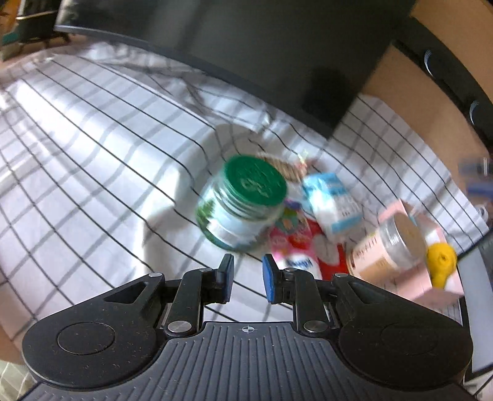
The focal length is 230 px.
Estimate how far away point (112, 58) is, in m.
0.323
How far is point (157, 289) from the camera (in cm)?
7.9
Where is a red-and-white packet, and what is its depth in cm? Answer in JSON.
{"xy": [303, 250], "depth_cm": 24.0}
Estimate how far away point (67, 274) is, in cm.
14.4
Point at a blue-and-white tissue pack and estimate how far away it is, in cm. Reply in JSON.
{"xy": [334, 205], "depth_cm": 29.7}
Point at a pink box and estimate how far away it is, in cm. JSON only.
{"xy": [416, 286], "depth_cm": 26.1}
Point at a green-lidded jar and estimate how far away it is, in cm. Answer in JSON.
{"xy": [243, 207], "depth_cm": 19.2}
